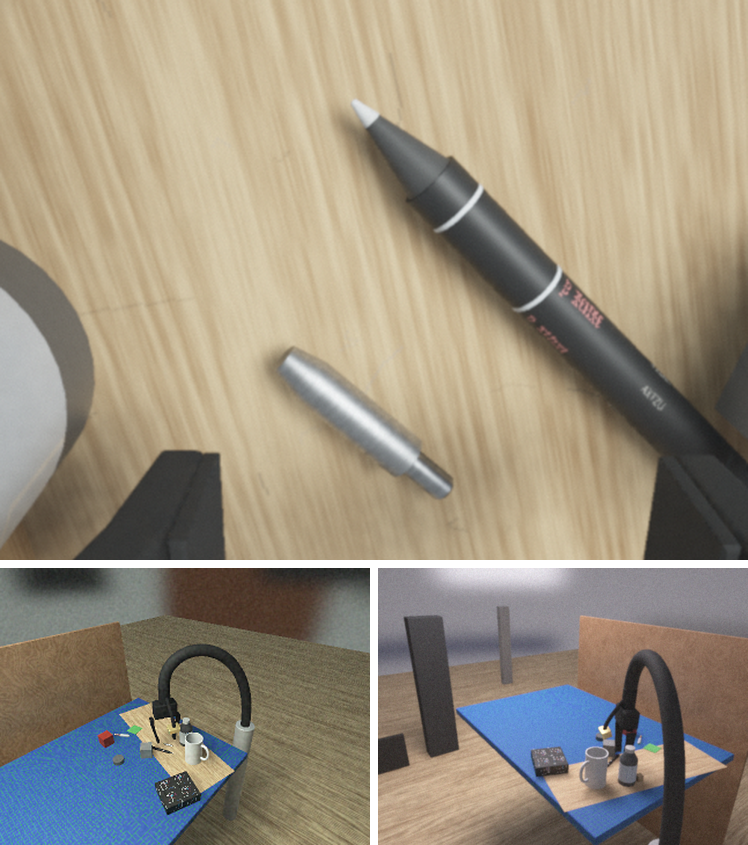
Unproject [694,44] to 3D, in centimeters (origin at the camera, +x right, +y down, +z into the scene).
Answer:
(5.5, -4.1, 12.7)

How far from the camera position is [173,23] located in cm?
12.3

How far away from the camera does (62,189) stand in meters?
0.130

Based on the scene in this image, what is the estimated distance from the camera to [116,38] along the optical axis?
123mm

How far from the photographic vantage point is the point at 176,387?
5.54 inches

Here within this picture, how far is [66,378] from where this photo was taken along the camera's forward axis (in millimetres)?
126

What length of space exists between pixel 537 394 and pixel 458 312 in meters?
0.024

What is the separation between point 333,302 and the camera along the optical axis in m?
0.137

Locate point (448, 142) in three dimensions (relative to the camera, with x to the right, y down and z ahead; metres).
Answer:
(0.013, -0.024, 0.130)

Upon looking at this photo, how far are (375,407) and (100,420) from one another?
5.3 cm

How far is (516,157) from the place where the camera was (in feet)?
0.430

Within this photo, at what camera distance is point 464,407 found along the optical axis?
144mm

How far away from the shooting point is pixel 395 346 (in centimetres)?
14.0

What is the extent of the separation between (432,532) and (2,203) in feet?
0.342

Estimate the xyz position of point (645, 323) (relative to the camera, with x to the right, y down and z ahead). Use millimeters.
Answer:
(52, 8, 141)
